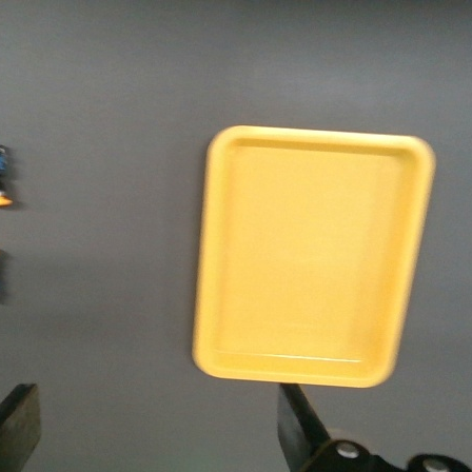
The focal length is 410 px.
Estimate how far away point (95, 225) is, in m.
0.546
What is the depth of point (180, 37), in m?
0.483
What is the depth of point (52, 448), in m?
0.637
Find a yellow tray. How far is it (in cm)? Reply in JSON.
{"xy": [314, 215], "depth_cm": 52.4}
